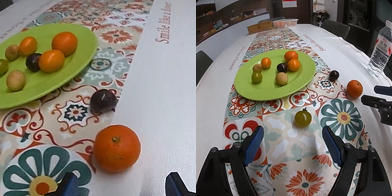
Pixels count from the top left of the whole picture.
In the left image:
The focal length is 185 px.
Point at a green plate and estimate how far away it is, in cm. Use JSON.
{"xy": [71, 72], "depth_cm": 21.0}
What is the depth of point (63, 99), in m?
0.21
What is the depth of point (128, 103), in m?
0.21
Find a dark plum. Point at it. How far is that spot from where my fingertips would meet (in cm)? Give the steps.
Where the fingertips would meet: pixel (123, 176), depth ≈ 12.9 cm
Dark plum: pixel (103, 101), depth ≈ 18.5 cm
Ahead = object depth − fingertip depth = 18.5 − 12.9 = 5.6 cm
Right of the fingertips ≈ -2.0 cm
Down from the fingertips ≈ -6.1 cm
Total distance = √(ahead² + right² + down²) = √(5.6² + (-2.0)² + (-6.1)²) = 8.5 cm
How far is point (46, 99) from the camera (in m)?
0.21
